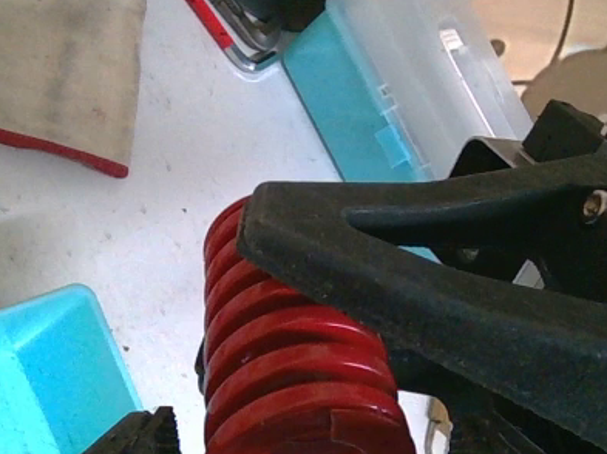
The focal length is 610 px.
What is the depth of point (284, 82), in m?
0.515
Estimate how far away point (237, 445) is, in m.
0.079
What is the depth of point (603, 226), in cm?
10.0
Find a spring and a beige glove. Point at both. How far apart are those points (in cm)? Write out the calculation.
Spring: at (309, 447), depth ~ 8.7 cm
Beige glove: at (17, 6), depth ~ 33.4 cm
Gap in the image plane ~ 23.0 cm
Depth gap = 33.4 - 8.7 = 24.7 cm
Distance = sqrt(gap in the image plane**2 + depth gap**2) = sqrt(23.0**2 + 24.7**2) = 33.8 cm
